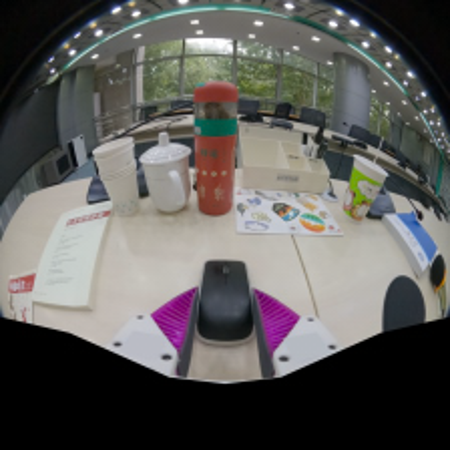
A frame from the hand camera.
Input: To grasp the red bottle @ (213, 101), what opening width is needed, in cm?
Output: 5.7
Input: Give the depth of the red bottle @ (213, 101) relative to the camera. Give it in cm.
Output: 19.5
